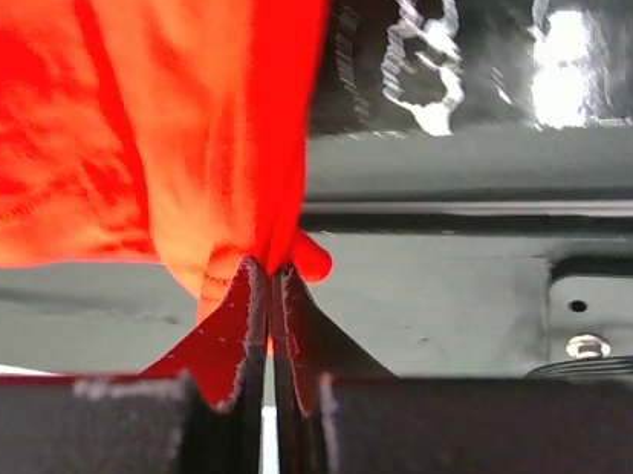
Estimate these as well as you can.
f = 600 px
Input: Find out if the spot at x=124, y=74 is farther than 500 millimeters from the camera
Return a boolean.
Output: false
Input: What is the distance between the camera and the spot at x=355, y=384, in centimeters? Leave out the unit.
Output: 3.5
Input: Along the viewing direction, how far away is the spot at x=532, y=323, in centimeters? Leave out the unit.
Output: 25.0
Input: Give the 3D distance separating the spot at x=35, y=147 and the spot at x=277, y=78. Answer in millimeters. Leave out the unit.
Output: 105
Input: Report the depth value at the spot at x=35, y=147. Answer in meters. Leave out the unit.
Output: 0.219
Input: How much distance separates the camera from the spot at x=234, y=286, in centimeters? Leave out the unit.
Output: 12.2
